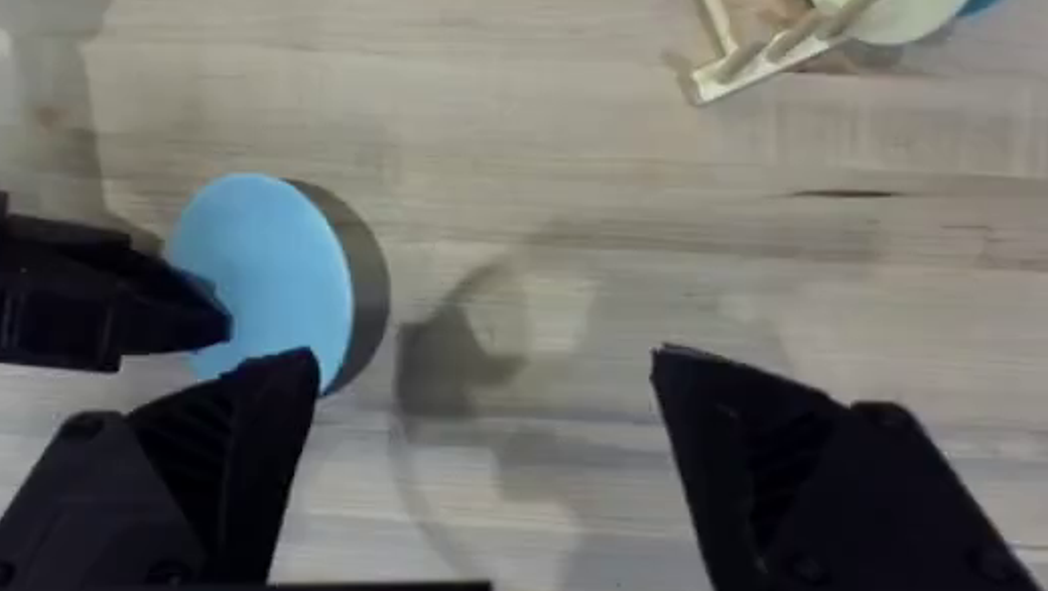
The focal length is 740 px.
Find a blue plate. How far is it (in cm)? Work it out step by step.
Pixel: (260, 271)
Edge pixels: (184, 271), (350, 288)
Span in the image = sqrt((350 - 184)^2 + (288 - 271)^2) = 167 px
True span ≈ 8.6 cm
Distance from the camera = focal length * true span / span in the image = 740 * 8.6 / 167 = 38.1 cm
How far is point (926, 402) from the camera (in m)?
0.369
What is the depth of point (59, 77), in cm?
37.6
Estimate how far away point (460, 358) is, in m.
0.376
